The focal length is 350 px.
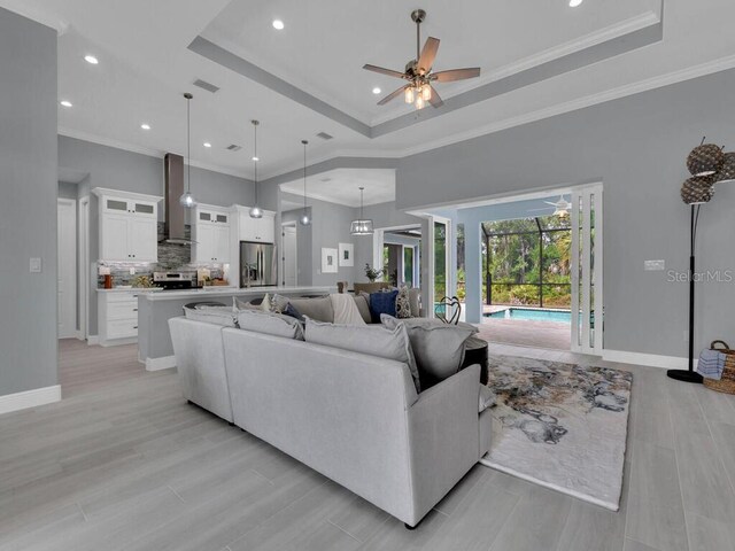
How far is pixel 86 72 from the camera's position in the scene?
4020 millimetres

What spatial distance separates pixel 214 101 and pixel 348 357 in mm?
4440

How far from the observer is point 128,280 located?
20.6 feet

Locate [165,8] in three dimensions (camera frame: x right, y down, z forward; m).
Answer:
(-1.72, -2.28, 2.95)

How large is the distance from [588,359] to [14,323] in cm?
608

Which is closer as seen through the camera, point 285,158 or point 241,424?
point 241,424

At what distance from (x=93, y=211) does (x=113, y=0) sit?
4.16 m

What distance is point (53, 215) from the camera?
3.17 metres

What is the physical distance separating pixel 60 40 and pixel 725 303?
7.42 m

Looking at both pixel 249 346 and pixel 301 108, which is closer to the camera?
pixel 249 346

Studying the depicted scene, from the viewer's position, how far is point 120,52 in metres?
3.54

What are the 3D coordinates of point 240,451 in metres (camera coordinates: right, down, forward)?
(-0.83, 1.15, 2.25)

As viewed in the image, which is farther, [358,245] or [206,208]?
[358,245]

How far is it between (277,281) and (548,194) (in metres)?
5.73

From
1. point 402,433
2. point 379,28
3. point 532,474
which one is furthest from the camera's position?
point 379,28

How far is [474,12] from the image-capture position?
129 inches

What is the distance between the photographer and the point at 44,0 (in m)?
2.91

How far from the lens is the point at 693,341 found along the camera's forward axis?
12.4 ft

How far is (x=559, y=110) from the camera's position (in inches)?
183

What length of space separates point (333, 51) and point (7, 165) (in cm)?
324

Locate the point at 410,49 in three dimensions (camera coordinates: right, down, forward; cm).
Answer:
(48, -252, 386)

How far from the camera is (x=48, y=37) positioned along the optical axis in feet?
10.3

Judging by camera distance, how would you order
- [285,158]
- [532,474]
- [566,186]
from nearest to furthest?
[532,474] → [566,186] → [285,158]
